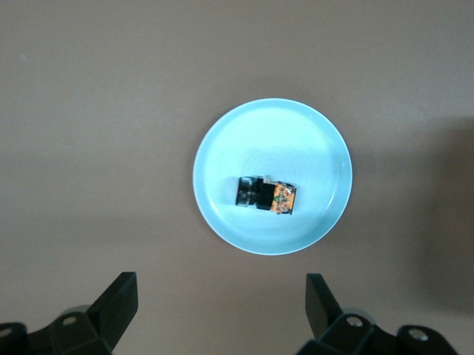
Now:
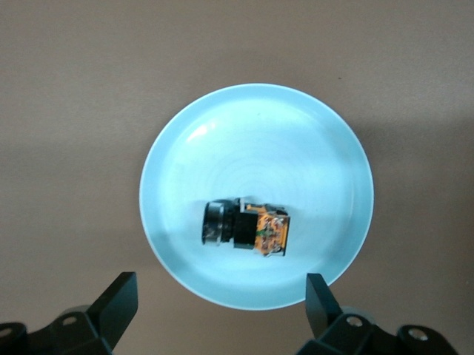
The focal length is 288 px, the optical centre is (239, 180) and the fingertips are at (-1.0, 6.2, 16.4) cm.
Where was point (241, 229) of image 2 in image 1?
[263, 195]
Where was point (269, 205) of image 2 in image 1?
[281, 182]
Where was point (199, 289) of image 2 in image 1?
[231, 239]
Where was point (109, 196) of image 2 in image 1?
[169, 171]
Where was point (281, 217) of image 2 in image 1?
[290, 188]
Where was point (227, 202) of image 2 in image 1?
[252, 178]
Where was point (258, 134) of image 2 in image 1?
[276, 132]
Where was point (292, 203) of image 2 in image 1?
[297, 182]
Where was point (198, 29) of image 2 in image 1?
[238, 59]
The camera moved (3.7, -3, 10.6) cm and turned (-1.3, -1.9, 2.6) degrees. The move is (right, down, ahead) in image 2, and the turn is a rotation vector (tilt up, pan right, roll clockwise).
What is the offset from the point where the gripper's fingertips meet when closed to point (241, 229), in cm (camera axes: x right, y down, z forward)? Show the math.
Match in image 1: (263, 195)
Lens distortion: small
Without the rotation = (263, 195) rotated by (1.3, 1.9, -2.6) degrees = (273, 187)
Disparity in y = 187 - 229 = -42 px
Pixels from centre = 187 - 180 = 7 px
Depth = (focal length × move down - pixels from centre × move ahead) / disparity = (288 × (-3) - 7 × 10.6) / (-42) = (-864 - 74.2) / (-42) = -938.2 / (-42) = 22.3 cm
Right of the camera = (x - centre x) × depth / focal length = (241 - 239) × 22.3 / 288 = 0.2 cm
Down from the camera = (y - centre y) × depth / focal length = (229 - 180) × 22.3 / 288 = 3.8 cm
Offset = (right, down, depth) - fingertips = (0.2, 3.8, 22.3) - (-1.0, 6.2, 16.4) = (1.2, -2.4, 5.9) cm
Is that point where the fingertips would close? no
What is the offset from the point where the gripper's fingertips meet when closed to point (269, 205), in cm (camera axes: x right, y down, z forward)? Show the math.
Match in image 1: (281, 182)
Lens distortion: small
Without the rotation = (281, 182) rotated by (1.3, 1.9, -2.6) degrees = (291, 173)
Disparity in y = 173 - 205 = -32 px
Pixels from centre = 173 - 180 = -7 px
Depth = (focal length × move down - pixels from centre × move ahead) / disparity = (288 × (-3) - (-7) × 10.6) / (-32) = (-864 - (-74.2)) / (-32) = -789.8 / (-32) = 24.7 cm
Right of the camera = (x - centre x) × depth / focal length = (269 - 239) × 24.7 / 288 = 2.6 cm
Down from the camera = (y - centre y) × depth / focal length = (205 - 180) × 24.7 / 288 = 2.1 cm
Offset = (right, down, depth) - fingertips = (2.6, 2.1, 24.7) - (-1.0, 6.2, 16.4) = (3.6, -4.1, 8.3) cm
Is that point where the fingertips would close? no
